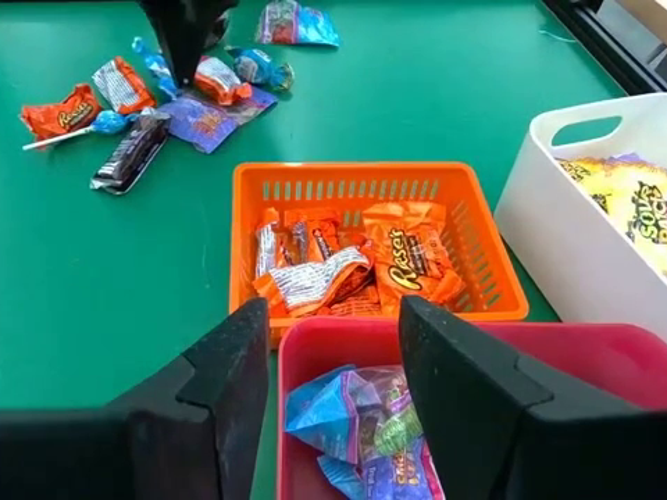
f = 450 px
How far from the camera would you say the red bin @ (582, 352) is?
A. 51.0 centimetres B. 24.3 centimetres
B
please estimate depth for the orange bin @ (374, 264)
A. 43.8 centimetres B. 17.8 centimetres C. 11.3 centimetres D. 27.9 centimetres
D
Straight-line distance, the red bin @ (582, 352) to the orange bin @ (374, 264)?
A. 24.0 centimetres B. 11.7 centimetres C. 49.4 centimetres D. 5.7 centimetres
B
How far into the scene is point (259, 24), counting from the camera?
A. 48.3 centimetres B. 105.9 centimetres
A
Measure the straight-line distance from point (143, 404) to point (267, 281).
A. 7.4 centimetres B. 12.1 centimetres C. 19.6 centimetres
C
